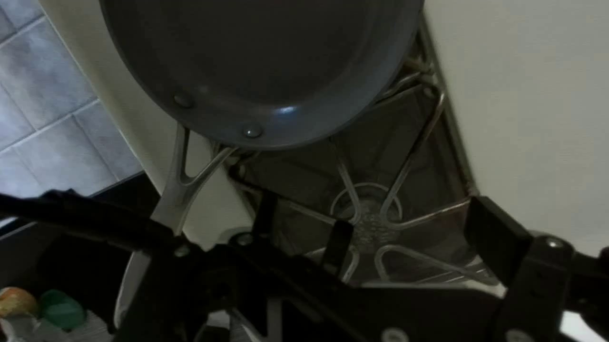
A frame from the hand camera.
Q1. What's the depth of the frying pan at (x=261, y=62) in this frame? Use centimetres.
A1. about 27.6 cm

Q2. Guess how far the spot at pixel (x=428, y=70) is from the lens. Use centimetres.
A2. about 30.2 cm

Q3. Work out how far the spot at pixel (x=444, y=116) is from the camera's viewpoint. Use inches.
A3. about 12.5 in

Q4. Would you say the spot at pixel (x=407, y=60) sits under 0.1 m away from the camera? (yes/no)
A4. no

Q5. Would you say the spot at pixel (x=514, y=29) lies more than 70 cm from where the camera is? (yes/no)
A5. no

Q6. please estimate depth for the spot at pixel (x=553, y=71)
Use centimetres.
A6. about 29.6 cm

